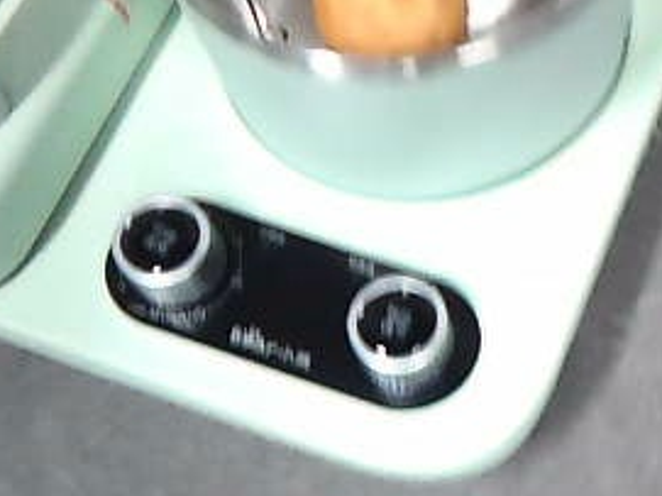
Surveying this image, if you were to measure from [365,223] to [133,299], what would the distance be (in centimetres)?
8.3

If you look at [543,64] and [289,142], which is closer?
[543,64]

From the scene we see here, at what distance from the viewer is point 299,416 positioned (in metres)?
0.367

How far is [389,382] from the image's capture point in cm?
35.5

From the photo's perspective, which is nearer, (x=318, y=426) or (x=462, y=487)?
(x=318, y=426)

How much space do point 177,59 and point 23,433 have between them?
0.154 metres

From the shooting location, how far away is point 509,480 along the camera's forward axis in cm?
40.0

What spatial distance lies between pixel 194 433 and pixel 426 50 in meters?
0.177

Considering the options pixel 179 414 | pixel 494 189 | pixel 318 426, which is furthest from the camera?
pixel 179 414

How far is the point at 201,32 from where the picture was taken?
0.360 m

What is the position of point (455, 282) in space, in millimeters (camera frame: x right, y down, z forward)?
(42, 11, 378)

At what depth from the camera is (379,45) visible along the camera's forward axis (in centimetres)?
34.4

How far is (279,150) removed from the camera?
15.78 inches

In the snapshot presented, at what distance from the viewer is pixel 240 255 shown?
0.393 meters

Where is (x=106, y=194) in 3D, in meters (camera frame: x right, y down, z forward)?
(-0.079, -0.018, 0.415)

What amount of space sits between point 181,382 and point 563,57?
16.5 centimetres

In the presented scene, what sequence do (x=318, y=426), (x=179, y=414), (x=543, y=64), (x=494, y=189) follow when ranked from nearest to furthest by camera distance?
1. (x=543, y=64)
2. (x=318, y=426)
3. (x=494, y=189)
4. (x=179, y=414)

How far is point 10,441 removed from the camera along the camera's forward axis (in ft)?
1.450

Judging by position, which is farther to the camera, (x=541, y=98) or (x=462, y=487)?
(x=462, y=487)

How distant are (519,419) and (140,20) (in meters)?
0.202

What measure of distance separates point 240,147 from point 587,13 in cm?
14.2

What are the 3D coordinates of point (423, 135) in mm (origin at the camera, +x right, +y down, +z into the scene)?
(29, -35, 351)

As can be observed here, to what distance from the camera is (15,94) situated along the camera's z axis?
0.394 m
